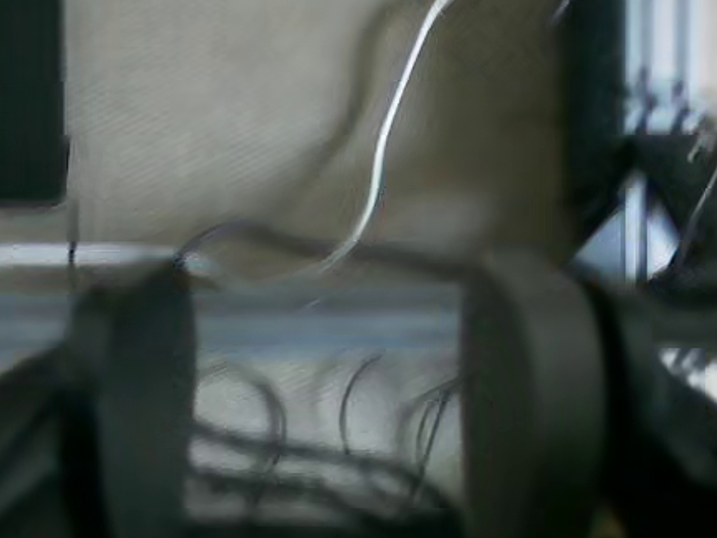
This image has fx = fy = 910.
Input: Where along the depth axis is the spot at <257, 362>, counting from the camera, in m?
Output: That's 0.876 meters.
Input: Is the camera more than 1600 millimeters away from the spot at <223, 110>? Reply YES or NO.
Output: NO
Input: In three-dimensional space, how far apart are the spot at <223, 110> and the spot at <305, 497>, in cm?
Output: Roughly 37.6 centimeters.
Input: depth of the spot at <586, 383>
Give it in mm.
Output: About 88 millimeters from the camera.
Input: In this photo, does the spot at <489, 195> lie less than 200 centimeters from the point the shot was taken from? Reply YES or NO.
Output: YES
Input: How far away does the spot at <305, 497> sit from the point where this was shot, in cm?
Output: Close to 86.7 centimeters.
